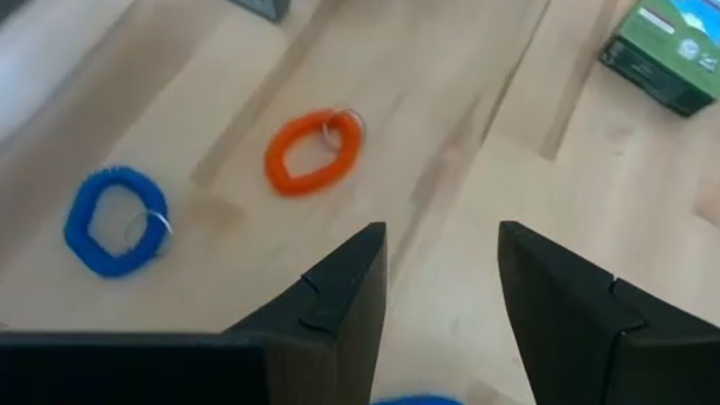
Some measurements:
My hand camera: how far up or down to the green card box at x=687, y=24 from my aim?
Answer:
0.039 meters up
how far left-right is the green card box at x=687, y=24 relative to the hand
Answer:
0.170 meters to the right
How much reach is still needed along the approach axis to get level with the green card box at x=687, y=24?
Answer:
0.202 meters
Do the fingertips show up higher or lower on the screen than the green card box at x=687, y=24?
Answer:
lower
